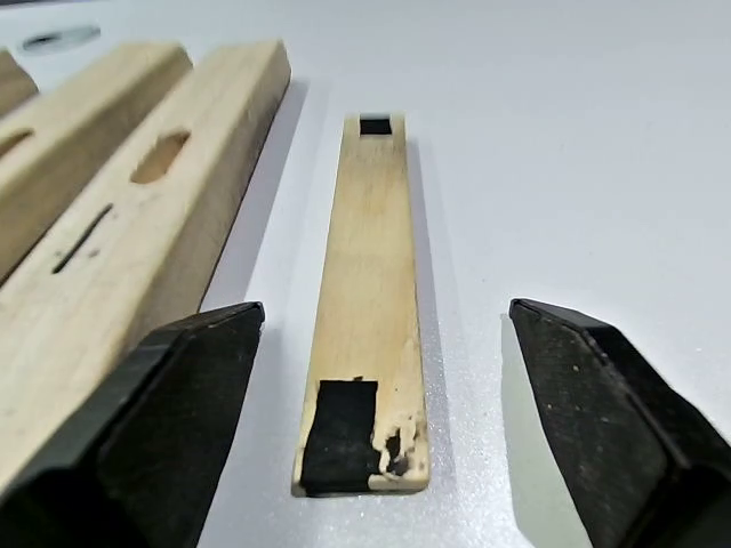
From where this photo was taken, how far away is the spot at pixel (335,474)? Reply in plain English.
Close to 3 inches.

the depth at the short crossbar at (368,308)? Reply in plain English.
Maybe 4 inches.

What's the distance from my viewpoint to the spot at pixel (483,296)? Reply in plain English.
4 inches.

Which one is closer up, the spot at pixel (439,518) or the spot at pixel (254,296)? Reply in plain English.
The spot at pixel (439,518) is the nearer one.

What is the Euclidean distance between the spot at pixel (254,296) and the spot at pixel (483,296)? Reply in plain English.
About 3 inches apart.

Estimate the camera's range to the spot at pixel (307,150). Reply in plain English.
Somewhere near 6 inches.

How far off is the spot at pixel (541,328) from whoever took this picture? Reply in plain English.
Somewhere near 3 inches.

